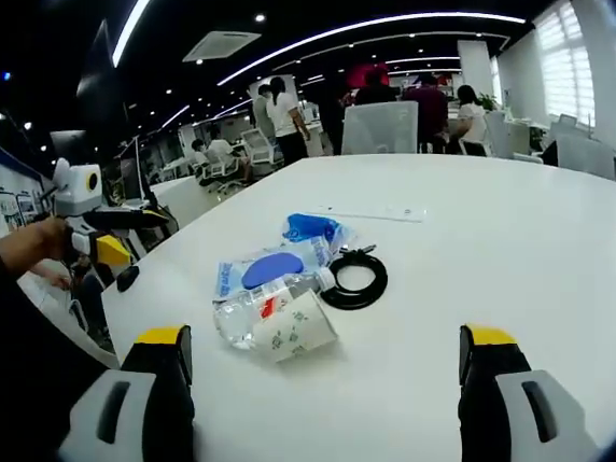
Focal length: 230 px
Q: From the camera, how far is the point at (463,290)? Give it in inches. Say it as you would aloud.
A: eleven inches
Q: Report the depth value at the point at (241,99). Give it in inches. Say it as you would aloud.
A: two hundred fifteen inches
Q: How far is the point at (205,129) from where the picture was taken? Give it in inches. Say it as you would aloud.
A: two hundred seventeen inches
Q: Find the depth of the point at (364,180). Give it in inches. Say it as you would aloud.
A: thirty inches
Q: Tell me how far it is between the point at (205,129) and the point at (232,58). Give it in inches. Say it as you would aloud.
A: ninety inches
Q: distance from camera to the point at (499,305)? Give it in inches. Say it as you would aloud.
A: nine inches
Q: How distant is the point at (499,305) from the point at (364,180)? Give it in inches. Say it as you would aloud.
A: twenty-four inches
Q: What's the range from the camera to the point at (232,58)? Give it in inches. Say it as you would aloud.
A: one hundred fifty inches
